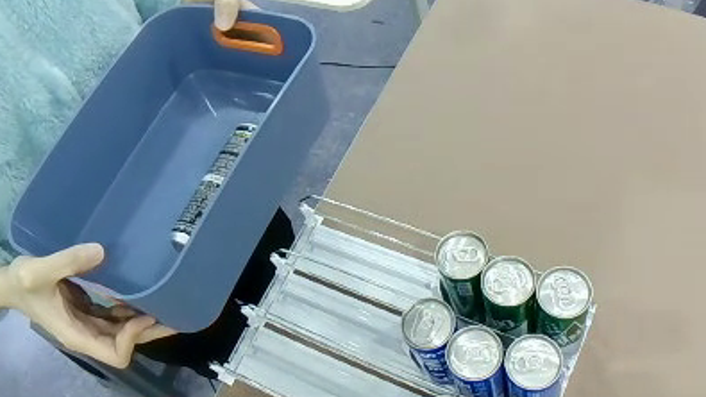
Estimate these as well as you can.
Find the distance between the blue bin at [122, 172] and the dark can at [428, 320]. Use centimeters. 33.5 cm
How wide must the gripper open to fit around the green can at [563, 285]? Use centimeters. 5.0 cm
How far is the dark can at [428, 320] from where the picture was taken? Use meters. 0.593 m
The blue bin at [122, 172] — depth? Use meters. 0.593 m
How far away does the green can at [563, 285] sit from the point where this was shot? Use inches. 22.8 in
